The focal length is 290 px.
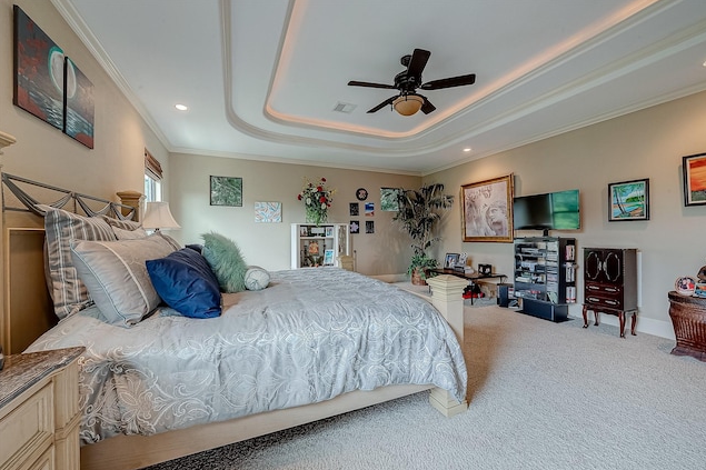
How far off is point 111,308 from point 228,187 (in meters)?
3.97

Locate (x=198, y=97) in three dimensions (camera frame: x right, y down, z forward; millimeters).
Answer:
(-1580, -1410, 2958)

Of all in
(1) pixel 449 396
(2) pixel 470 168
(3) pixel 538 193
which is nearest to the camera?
(1) pixel 449 396

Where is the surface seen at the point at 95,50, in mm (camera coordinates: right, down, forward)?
(-1883, -1348, 2113)

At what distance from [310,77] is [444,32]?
4.39ft

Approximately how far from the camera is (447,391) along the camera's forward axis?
1721mm

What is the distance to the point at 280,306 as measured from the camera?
1631 millimetres

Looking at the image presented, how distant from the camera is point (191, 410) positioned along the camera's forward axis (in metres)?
1.23

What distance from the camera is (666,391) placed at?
1989 millimetres

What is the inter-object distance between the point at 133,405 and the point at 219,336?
386 millimetres

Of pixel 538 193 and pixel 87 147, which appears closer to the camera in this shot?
pixel 87 147

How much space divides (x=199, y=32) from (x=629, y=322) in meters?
5.03

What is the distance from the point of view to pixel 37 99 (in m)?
1.48

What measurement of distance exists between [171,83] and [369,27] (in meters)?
1.88

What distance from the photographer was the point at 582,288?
3.71 m

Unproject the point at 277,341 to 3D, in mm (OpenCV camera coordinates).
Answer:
(-358, 508, 1371)

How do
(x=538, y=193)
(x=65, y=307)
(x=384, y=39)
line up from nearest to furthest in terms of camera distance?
(x=65, y=307) → (x=384, y=39) → (x=538, y=193)

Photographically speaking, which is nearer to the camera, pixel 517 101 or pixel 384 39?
pixel 384 39

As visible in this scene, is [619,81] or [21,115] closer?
[21,115]

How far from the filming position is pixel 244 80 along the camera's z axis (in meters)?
2.81

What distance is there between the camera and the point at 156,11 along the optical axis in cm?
183

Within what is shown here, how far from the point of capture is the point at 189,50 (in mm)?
2209

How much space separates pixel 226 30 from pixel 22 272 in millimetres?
1924
